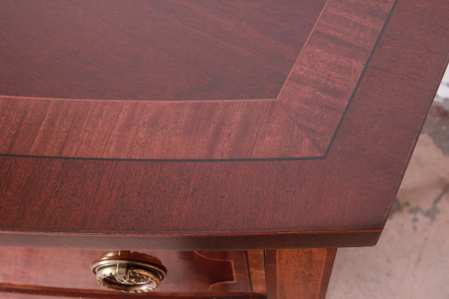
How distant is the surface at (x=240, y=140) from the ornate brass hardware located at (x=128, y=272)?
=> 12.7 cm
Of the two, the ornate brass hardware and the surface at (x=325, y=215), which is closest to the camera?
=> The surface at (x=325, y=215)
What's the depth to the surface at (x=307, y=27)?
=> 42.7 cm
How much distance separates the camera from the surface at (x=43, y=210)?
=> 37.0 cm
